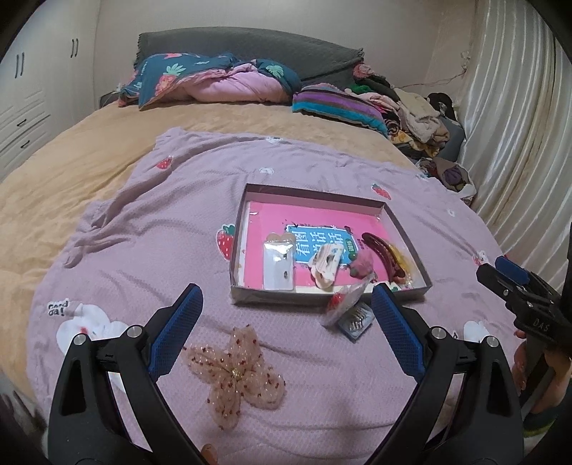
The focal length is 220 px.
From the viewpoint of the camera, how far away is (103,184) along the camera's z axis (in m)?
0.392

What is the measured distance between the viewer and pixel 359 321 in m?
0.252

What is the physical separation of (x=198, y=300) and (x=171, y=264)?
213mm

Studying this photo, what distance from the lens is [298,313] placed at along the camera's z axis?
0.266m

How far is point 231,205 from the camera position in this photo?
1.299 ft

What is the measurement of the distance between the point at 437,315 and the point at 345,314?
18.5 cm

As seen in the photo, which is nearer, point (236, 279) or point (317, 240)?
point (236, 279)

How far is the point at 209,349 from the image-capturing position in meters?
0.191

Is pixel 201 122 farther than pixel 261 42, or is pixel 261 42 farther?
pixel 261 42

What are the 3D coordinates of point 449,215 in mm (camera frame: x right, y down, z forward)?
(519, -41, 557)

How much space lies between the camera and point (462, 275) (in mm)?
363

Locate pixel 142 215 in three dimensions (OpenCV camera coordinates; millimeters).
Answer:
(-248, -22, 324)

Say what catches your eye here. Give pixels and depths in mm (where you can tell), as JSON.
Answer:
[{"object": "white clip", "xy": [325, 267], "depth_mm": 298}, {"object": "curtain", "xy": [518, 143]}, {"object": "shallow box", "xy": [247, 215], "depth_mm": 392}, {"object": "sheer pink butterfly bow", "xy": [236, 376], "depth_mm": 178}, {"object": "tan sheet", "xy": [89, 150]}, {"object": "dark red clip", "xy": [383, 254], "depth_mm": 356}]

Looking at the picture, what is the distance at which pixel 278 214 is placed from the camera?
0.409m

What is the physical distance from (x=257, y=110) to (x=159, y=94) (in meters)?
0.575

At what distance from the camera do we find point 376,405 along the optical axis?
17.9 centimetres

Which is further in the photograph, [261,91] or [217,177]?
[261,91]

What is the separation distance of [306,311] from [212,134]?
1.935 ft
